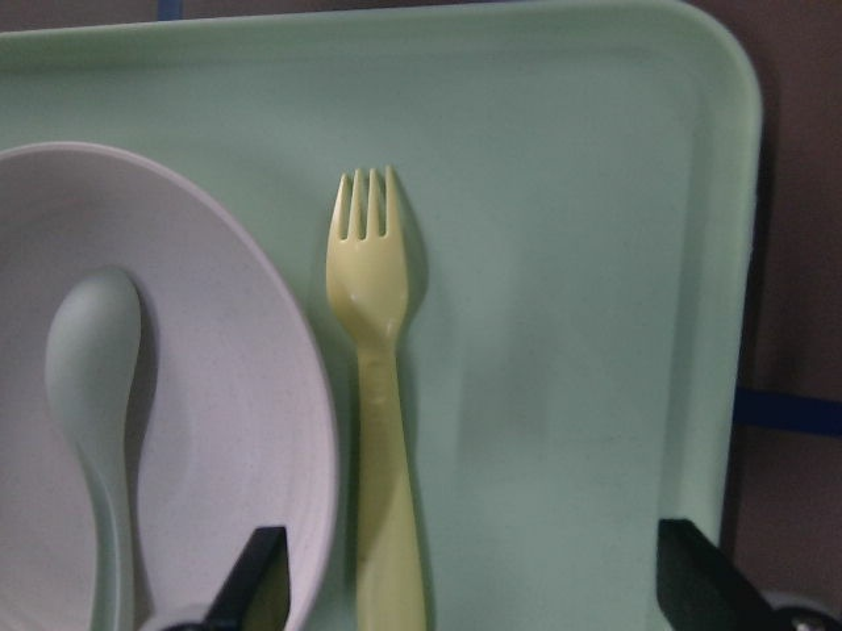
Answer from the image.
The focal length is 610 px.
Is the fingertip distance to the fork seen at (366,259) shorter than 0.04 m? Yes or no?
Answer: No.
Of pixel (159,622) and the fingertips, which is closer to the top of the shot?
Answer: The fingertips are closer to the top edge than pixel (159,622).
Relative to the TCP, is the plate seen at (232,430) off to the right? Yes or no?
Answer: No.
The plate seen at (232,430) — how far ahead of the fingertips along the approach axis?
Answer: The fingertips would draw even with the plate seen at (232,430) after a forward move of 44 mm.
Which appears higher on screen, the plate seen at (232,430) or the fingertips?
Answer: In the picture, the plate seen at (232,430) appears higher than the fingertips.
